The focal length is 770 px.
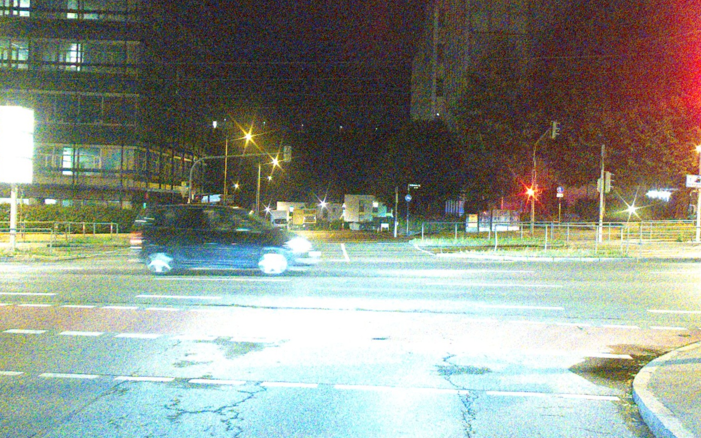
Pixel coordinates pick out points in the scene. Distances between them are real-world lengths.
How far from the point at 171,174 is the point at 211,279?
177ft

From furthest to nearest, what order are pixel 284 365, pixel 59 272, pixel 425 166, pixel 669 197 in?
1. pixel 669 197
2. pixel 425 166
3. pixel 59 272
4. pixel 284 365

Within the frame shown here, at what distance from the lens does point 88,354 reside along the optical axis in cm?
831

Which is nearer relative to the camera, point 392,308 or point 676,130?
point 392,308

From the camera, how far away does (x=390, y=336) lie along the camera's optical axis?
32.0ft

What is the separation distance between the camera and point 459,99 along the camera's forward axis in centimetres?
6458

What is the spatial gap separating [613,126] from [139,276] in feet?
135

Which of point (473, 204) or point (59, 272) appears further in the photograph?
point (473, 204)

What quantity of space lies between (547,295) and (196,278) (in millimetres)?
7879

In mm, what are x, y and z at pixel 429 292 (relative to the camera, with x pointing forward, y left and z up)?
(15193, -1578, -1389)

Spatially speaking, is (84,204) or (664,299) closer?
(664,299)

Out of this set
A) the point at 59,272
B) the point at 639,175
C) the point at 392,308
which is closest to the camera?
the point at 392,308

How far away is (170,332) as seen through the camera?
32.2ft

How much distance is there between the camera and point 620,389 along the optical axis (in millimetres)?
7062

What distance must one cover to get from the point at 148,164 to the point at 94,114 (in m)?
5.35

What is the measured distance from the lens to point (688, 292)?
50.9 ft

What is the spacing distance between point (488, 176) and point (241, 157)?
16.9 metres

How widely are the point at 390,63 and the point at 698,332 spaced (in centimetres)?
1844

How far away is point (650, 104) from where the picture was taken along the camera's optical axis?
166ft

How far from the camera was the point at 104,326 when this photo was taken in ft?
33.9

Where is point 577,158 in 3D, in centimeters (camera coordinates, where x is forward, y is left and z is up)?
(5373, -1611, 410)

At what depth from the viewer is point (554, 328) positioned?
35.2ft

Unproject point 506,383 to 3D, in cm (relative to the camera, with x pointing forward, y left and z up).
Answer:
(727, -148, -150)
